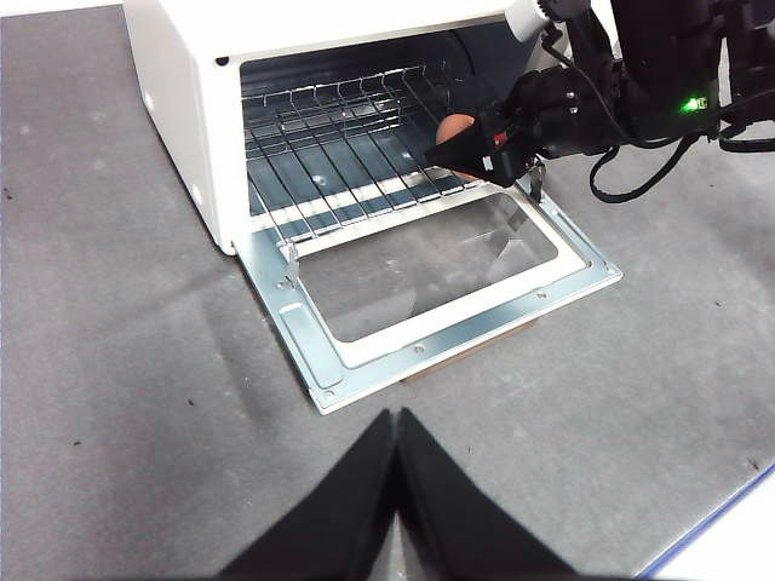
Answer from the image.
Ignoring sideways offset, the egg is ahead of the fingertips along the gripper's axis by 380 millimeters.
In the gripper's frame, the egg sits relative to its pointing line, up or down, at 40 millimeters up.
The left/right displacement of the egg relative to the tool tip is 47 millimeters right.
